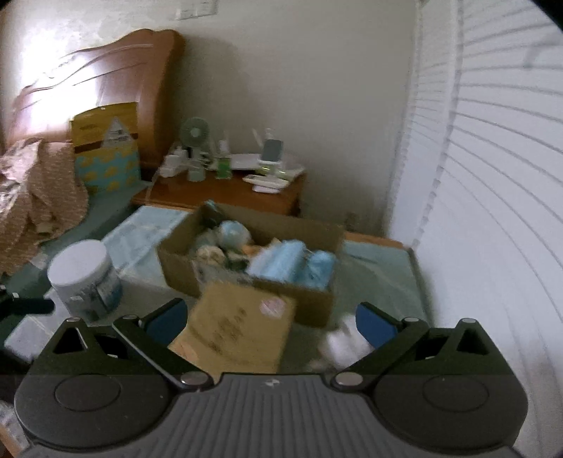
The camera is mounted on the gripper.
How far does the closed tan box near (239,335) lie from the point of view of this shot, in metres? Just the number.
0.220
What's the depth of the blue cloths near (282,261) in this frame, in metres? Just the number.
0.321
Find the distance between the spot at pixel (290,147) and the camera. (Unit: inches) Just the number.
36.7
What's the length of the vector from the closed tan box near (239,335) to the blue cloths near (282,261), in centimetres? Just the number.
12.3
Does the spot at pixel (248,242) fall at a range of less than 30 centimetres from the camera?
no
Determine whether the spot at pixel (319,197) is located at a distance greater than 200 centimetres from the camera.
no
